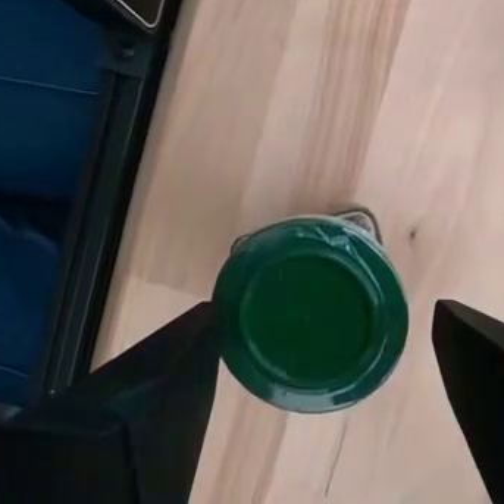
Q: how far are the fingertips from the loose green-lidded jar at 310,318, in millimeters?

About 12 mm

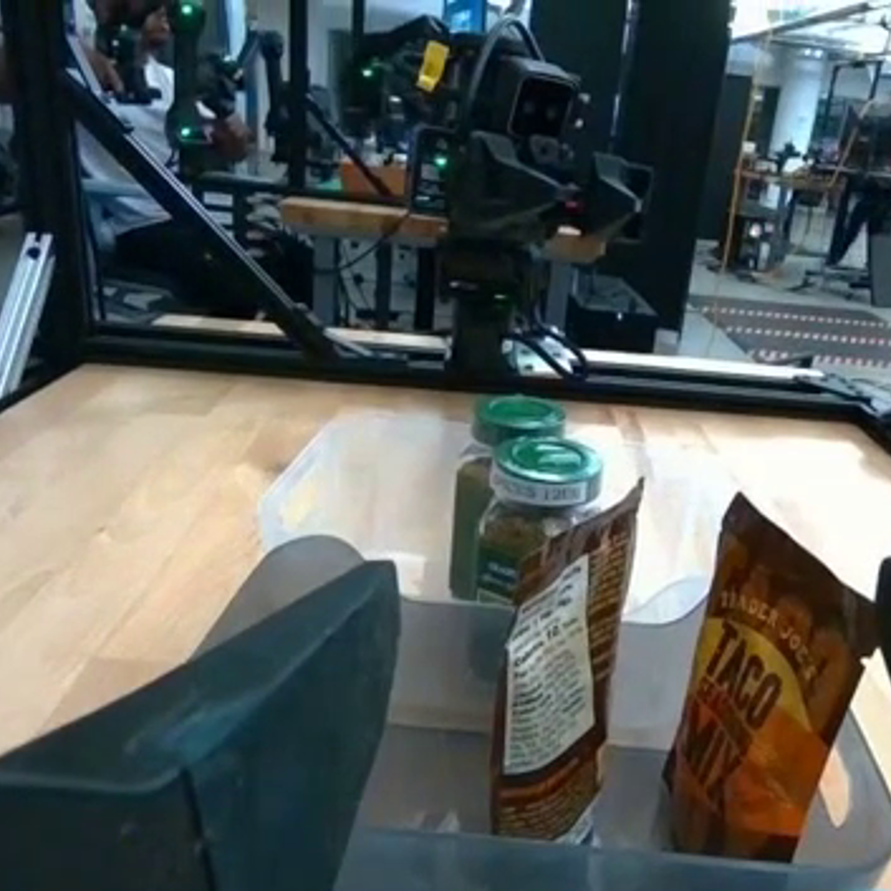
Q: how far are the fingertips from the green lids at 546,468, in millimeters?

About 217 mm

